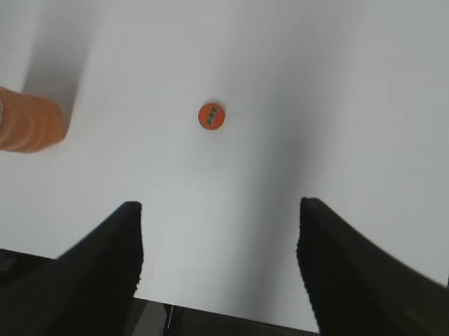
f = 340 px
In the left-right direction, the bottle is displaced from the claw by 17.0 centimeters left.
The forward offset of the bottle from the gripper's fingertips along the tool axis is 20.4 centimeters.
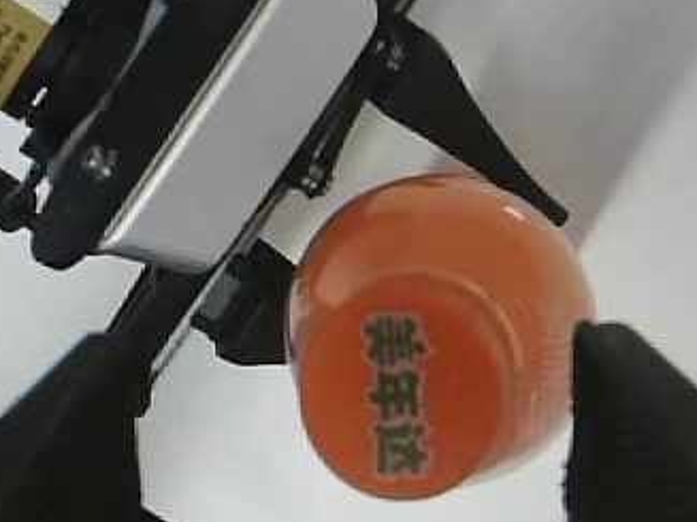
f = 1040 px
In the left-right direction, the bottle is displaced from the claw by 1.2 centimeters right.
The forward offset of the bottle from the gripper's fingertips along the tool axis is 2.4 centimeters.
